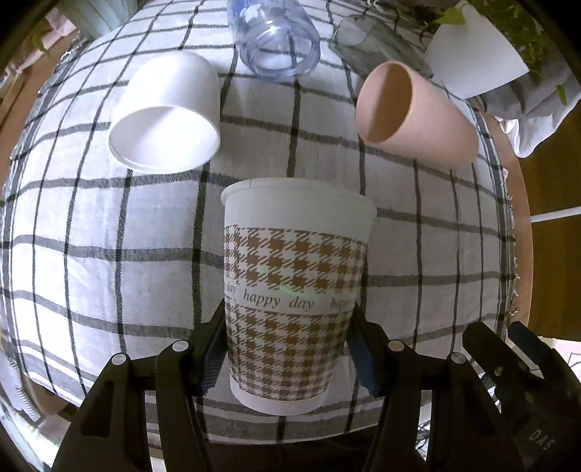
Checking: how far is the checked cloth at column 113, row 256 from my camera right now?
About 12.2 centimetres from the camera.

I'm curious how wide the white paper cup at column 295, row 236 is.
Somewhere near 5.5 centimetres.

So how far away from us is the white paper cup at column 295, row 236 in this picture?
Somewhere near 7.3 centimetres.

